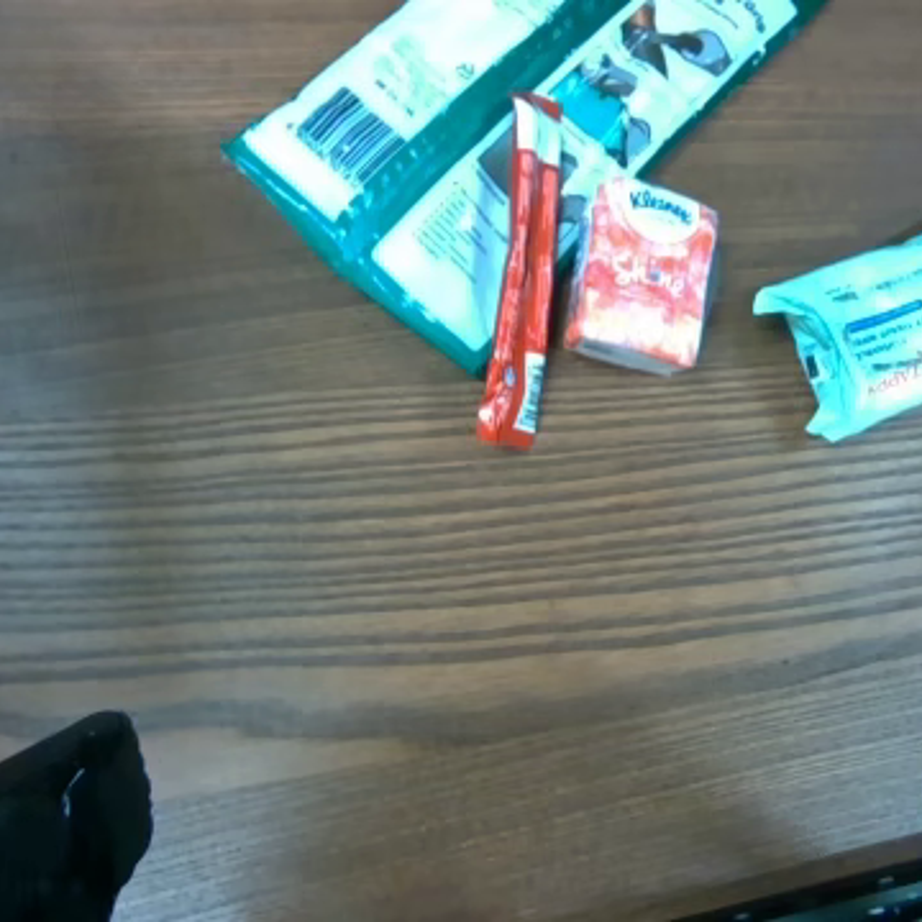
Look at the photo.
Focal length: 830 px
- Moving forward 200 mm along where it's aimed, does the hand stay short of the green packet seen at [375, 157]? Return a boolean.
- true
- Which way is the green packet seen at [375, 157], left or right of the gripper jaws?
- Left!
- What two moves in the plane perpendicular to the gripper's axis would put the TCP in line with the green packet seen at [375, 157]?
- 73 mm to the left, then 34 mm up
